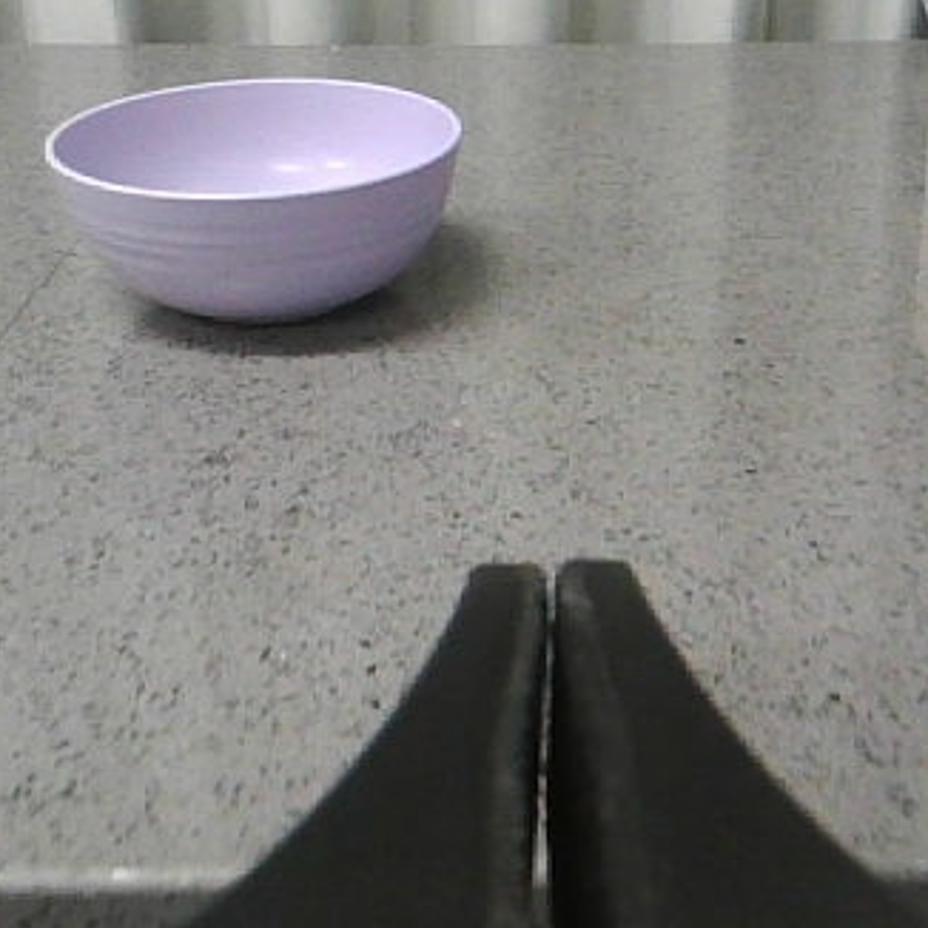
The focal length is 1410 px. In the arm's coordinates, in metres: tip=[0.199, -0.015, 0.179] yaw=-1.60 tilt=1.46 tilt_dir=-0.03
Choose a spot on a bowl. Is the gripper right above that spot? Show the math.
Bowl: pixel (249, 200)
Going straight down, the gripper lands: below the image
Gap right in the image: about -0.084 m
Gap up in the image: about 0.283 m
Image right, in the arm's axes = (cos(yaw), sin(yaw)) = (cos(-1.60), sin(-1.60)) = (-0.029, -1.000)
Image up, in the arm's axes = (-sin(yaw), cos(yaw)) = (1.000, -0.029)
Move = gap right * image right + gap up * image up = -0.084 * (-0.029, -1.000) + 0.283 * (1.000, -0.029) = (0.285, 0.076) m
New position = tip + move = (0.199, -0.015) + (0.285, 0.076) = (0.484, 0.061) m
Distance to move = sqrt(0.285^2 + 0.076^2) = 0.295 m
Lined up (within 0.02 m)? 0.295 >= 0.02, so no
